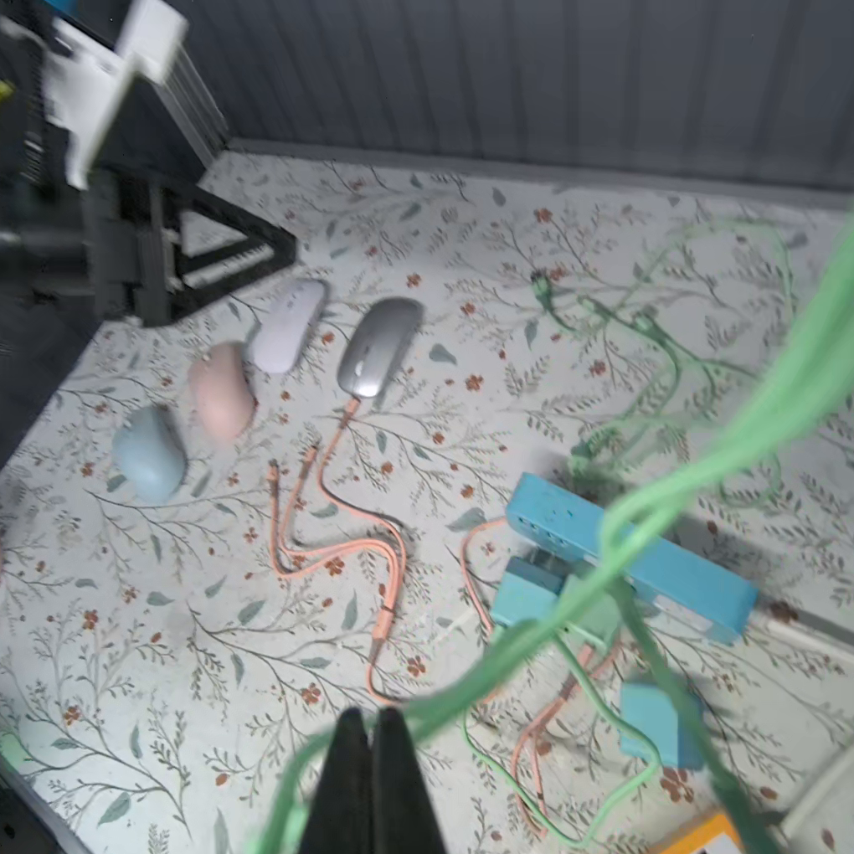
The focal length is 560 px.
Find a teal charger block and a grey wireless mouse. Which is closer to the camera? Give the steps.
Teal charger block: pixel (645, 707), depth ≈ 35.4 cm
Grey wireless mouse: pixel (378, 347), depth ≈ 55.2 cm
Compare the depths: 35.4 < 55.2
Answer: teal charger block
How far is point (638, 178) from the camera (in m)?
0.568
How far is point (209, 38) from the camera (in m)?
0.710
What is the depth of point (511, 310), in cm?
54.8
